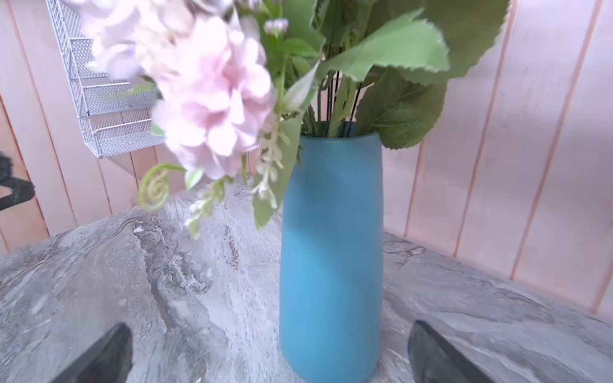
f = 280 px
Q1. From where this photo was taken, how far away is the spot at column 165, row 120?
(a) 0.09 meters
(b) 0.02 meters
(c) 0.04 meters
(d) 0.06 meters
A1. a

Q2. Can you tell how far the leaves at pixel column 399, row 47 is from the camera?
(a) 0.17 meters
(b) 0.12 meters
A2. b

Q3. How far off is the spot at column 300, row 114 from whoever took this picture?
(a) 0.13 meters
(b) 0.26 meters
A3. a

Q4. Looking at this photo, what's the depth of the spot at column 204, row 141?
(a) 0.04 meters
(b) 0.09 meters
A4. b

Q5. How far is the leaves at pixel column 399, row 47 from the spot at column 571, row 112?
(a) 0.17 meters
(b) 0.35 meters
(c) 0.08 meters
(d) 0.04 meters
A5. b

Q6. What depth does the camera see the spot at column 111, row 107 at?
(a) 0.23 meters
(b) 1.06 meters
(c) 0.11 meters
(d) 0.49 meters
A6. d

